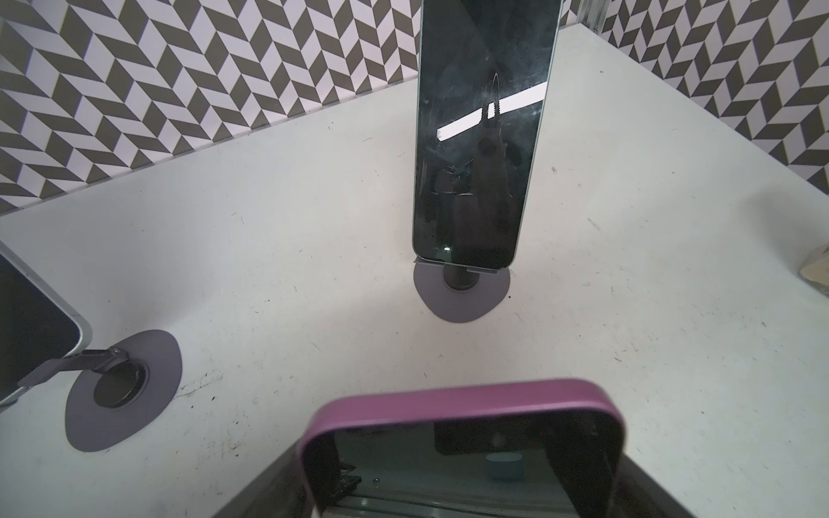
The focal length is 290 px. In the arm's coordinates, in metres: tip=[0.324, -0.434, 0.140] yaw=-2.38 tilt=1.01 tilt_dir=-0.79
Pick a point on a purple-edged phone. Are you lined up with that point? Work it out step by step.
Purple-edged phone: at (462, 399)
Where the gripper would land if lowered vertically: (445, 451)
Offset right in the picture: about 0.005 m
Offset up in the picture: about 0.007 m
Picture right, in the arm's axes = (cos(yaw), sin(yaw)) = (cos(-2.38), sin(-2.38)) = (-0.724, -0.690)
Picture up, in the arm's axes = (-sin(yaw), cos(yaw)) = (0.690, -0.724)
Move = offset right * picture right + offset up * picture up = 0.005 * (-0.724, -0.690) + 0.007 * (0.690, -0.724) = (0.001, -0.009) m
New position = tip + move = (0.324, -0.434) + (0.001, -0.009) = (0.325, -0.443) m
Length of the move = sqrt(0.001^2 + (-0.009)^2) = 0.009 m
Lined up (within 0.02 m)? 0.009 < 0.02, so yes
